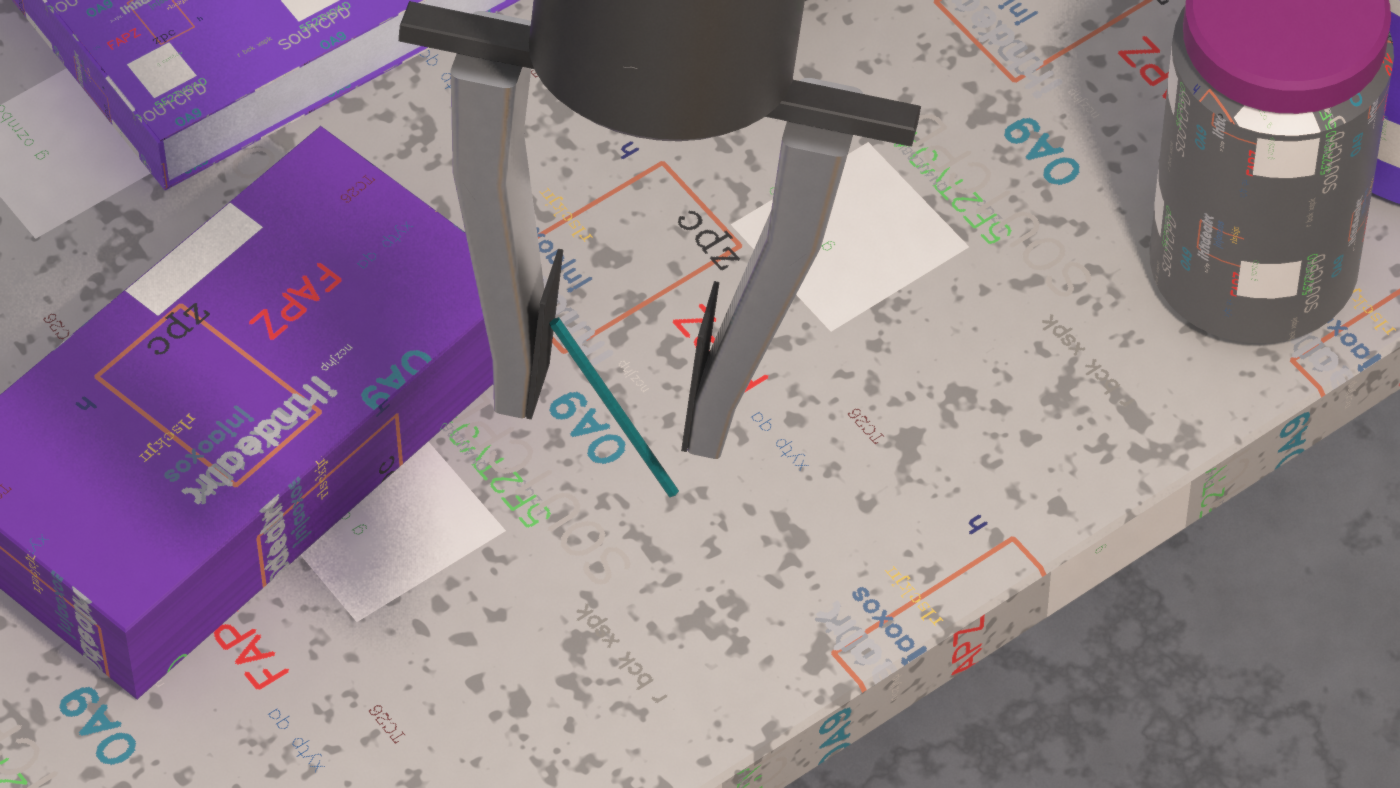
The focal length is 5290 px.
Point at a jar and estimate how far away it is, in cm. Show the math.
Location: (1268, 161)
Opposite edges: (1160, 154), (1373, 177)
Size in the image = sqrt((1373 - 1160)**2 + (177 - 154)**2) = 214 px
Actual size ~ 6.5 cm
Depth = focal length * actual size / size in the image = 5290 * 6.5 / 214 = 160.7 cm
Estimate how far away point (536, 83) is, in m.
1.72
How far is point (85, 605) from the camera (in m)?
1.57
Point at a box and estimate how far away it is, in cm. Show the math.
Location: (233, 408)
Opposite edges: (11, 597), (442, 215)
Size in the image = sqrt((442 - 11)**2 + (597 - 215)**2) = 576 px
Actual size ~ 17.9 cm
Depth = focal length * actual size / size in the image = 5290 * 17.9 / 576 = 164.4 cm
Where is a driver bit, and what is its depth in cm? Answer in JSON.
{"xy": [613, 406], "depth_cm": 139.0}
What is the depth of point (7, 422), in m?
1.60
